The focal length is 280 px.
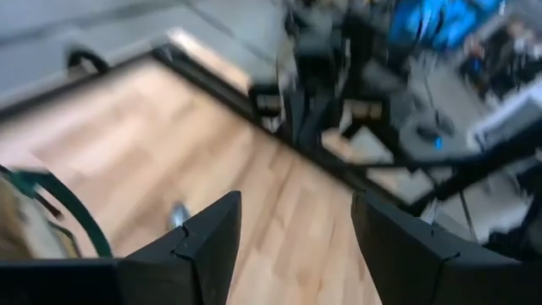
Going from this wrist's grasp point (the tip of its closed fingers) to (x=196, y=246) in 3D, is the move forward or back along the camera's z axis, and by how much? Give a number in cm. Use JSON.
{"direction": "back", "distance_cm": 4.6}

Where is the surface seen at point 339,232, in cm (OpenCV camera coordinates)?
(14.0, 16.4, 58.1)

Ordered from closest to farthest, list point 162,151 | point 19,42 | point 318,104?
point 318,104
point 162,151
point 19,42

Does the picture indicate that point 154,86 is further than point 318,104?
Yes

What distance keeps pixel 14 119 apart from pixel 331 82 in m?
0.46

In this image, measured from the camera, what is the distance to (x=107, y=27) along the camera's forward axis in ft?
6.63

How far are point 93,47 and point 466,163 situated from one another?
2.18 metres

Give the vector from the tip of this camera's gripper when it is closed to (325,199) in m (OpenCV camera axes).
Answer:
(0.108, 0.081, 0.513)

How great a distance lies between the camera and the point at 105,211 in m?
0.38

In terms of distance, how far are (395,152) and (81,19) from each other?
2.28m

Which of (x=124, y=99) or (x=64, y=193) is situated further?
(x=124, y=99)

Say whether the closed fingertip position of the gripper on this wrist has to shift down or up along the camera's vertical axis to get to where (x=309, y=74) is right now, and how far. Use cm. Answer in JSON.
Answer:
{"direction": "up", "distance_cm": 12.8}

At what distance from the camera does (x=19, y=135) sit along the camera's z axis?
0.39 m

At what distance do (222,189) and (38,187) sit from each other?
29.2 cm

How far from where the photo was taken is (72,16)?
6.309ft

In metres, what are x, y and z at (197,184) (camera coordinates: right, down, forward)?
(-0.134, 0.051, 0.487)

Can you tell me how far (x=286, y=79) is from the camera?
381 mm

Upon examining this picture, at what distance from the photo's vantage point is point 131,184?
1.401 feet

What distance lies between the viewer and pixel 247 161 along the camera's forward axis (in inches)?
22.75

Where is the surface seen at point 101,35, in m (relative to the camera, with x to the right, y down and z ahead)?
(-1.230, -0.858, 1.938)

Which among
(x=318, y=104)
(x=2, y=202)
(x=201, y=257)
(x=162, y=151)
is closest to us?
(x=201, y=257)

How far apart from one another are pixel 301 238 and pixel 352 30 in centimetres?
36.9

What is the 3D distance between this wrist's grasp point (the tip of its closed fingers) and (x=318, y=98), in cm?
29.5

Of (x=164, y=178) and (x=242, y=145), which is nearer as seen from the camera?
(x=164, y=178)

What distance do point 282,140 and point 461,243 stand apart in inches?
23.90

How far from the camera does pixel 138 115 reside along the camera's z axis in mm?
512

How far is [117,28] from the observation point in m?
2.07
